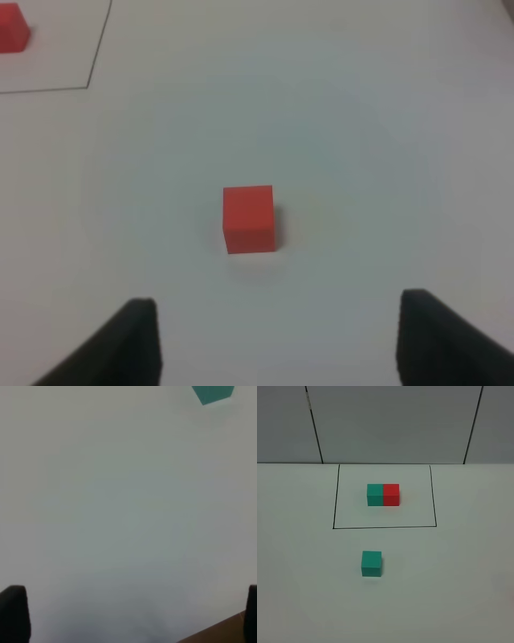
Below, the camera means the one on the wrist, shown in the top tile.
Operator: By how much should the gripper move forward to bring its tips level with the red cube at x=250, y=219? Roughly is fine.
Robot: Roughly 20 cm.
